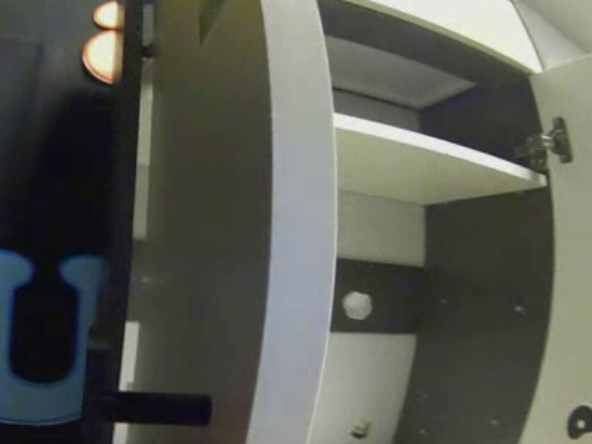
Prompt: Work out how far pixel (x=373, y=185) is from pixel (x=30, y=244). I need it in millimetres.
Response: My estimate is 515 mm.

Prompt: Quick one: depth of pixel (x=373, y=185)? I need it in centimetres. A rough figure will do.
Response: I'd estimate 69 cm.

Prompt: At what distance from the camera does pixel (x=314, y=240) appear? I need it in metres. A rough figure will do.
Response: 0.09 m or so.

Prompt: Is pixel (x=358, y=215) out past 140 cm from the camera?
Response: No

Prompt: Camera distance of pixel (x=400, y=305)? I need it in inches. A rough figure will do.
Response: Close to 30 in.

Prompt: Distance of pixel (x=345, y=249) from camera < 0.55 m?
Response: No

